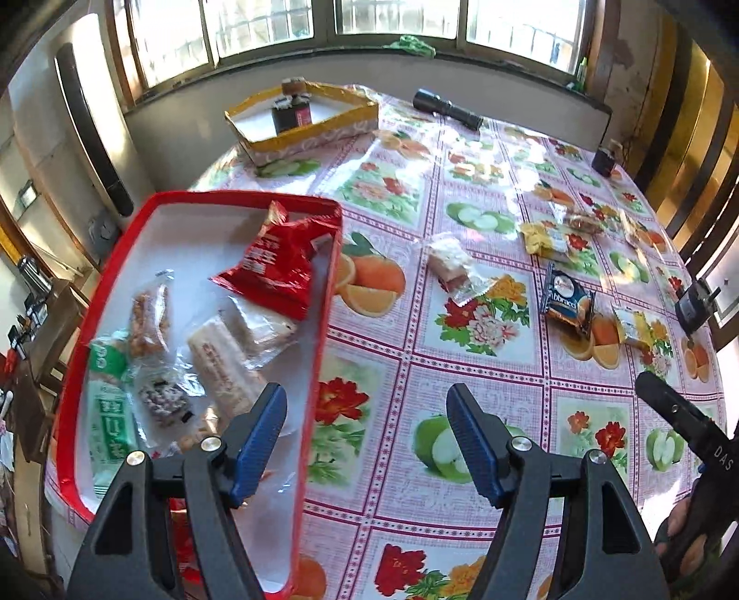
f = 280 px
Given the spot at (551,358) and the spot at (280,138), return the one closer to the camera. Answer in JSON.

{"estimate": "spot at (551,358)"}

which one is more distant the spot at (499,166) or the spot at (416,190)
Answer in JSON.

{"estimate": "spot at (499,166)"}

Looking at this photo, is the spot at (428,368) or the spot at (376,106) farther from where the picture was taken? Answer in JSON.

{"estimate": "spot at (376,106)"}

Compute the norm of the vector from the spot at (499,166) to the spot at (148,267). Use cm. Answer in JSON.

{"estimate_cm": 48.1}

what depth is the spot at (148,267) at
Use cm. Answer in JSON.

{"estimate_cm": 19.8}

